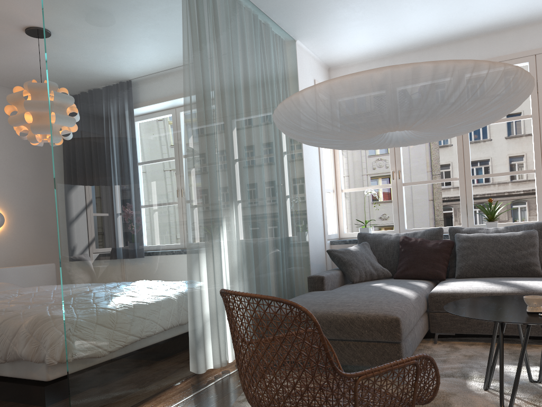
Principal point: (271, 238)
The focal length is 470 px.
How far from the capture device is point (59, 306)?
10.0 ft

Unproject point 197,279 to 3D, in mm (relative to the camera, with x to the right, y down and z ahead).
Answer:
(-455, 251, 2882)

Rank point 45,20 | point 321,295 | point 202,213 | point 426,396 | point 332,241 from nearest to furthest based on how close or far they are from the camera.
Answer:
1. point 426,396
2. point 45,20
3. point 202,213
4. point 321,295
5. point 332,241

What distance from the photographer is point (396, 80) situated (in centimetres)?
212

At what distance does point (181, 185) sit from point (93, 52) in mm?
858

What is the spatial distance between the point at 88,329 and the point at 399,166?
390 centimetres

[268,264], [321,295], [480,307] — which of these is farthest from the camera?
[268,264]

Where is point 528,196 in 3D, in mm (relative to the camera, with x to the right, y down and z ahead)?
(28740, -4726, 52241)

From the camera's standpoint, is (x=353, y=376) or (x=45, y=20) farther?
(x=45, y=20)

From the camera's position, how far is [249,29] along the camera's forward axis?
145 inches

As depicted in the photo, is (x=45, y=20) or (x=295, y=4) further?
(x=295, y=4)

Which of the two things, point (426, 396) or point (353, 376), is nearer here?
point (353, 376)

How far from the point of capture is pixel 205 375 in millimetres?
2907

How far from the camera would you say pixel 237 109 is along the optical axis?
3.46 metres

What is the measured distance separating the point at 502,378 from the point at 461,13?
133 inches

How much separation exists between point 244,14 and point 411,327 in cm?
263

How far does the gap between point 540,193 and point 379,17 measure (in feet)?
7.42

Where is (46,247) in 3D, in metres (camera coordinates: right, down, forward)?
(-2.74, 0.11, 5.71)

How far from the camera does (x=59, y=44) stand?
6.75ft

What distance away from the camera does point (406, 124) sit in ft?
8.11

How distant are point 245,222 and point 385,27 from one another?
2432 millimetres

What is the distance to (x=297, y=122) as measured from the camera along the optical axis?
2.59 metres

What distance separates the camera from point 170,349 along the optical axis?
2.62m
